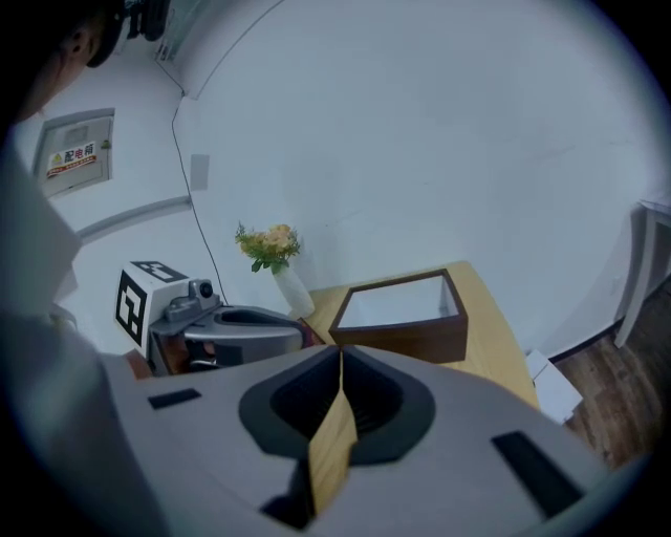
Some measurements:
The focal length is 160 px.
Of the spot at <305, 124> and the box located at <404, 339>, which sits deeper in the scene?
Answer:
spot at <305, 124>
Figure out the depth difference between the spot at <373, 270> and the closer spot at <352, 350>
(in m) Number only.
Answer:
0.413
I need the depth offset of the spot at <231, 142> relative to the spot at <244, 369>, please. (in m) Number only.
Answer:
0.471
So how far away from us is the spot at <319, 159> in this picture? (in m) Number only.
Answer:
0.433
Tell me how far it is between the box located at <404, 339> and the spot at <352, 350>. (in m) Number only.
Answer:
0.133
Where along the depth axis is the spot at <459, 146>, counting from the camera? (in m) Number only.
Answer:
0.275
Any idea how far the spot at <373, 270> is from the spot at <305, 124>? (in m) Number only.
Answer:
0.528
